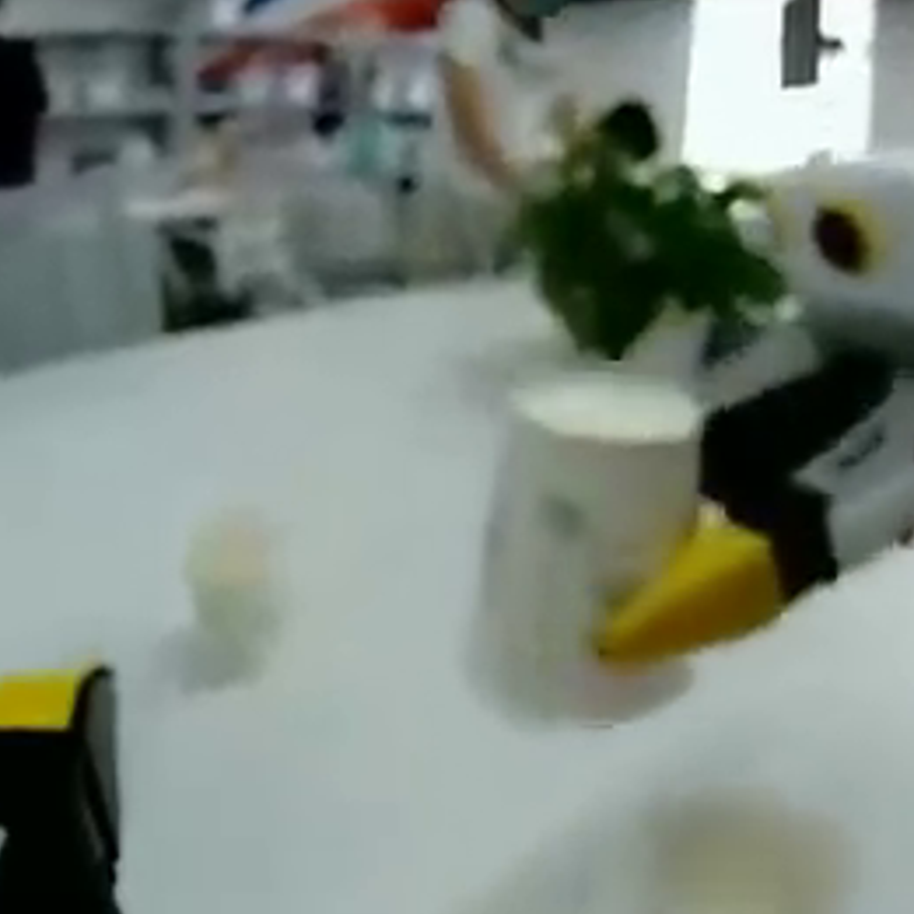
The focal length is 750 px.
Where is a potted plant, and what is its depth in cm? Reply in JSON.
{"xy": [639, 246], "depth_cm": 79.4}
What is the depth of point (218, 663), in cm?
42.4
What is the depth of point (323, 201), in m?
2.831
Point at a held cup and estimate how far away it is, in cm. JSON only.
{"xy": [744, 877], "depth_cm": 19.6}
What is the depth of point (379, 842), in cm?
30.7
